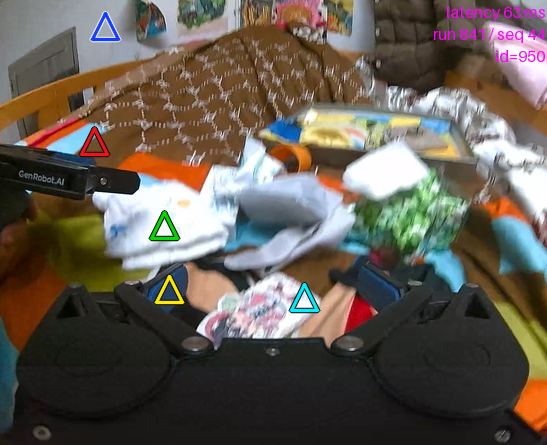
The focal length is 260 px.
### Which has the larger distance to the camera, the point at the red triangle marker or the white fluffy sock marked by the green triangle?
point at the red triangle marker

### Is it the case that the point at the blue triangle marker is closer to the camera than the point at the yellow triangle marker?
No.

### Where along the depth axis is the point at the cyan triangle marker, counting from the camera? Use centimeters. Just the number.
22

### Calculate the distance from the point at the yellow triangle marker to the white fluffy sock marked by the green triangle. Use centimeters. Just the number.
17

